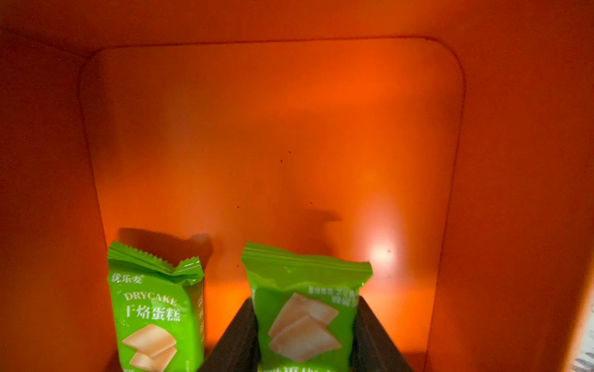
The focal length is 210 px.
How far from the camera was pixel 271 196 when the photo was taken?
0.107 m

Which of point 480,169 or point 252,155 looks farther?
point 252,155

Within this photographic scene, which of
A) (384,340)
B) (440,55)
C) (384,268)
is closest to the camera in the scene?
(384,340)

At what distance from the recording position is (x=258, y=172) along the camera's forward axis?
106 mm

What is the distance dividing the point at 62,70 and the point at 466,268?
0.197m

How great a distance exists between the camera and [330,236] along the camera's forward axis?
0.357 feet

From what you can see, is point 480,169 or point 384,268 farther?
point 384,268

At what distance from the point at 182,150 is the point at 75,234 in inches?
2.54

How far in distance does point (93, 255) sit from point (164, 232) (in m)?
0.037

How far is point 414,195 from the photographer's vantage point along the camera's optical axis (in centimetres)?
10.1

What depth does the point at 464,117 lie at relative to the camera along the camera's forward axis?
0.090 metres

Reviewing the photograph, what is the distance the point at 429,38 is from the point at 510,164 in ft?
0.188

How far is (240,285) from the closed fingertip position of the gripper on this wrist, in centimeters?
4.2

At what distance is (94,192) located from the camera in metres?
0.114

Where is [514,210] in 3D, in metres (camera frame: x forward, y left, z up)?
(0.065, -0.066, -0.007)

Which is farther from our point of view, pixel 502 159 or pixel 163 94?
pixel 163 94

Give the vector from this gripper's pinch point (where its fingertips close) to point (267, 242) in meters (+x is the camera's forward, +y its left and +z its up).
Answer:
(0.018, 0.018, 0.023)

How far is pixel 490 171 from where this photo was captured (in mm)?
75

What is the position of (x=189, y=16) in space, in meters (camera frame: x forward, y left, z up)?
(0.074, 0.039, 0.057)

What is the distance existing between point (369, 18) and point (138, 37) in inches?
3.79

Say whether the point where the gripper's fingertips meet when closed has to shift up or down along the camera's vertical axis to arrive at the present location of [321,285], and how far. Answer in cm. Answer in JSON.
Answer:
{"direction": "up", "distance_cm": 1.7}

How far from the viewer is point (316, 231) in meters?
0.109

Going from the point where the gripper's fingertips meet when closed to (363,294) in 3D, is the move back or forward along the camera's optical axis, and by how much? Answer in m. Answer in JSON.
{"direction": "forward", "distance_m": 0.019}

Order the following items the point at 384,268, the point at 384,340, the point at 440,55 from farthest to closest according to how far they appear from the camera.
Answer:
the point at 384,268, the point at 440,55, the point at 384,340

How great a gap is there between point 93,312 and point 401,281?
0.538ft

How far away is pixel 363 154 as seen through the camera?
9.9 centimetres

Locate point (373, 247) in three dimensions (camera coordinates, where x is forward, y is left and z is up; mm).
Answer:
(108, -37, -29)
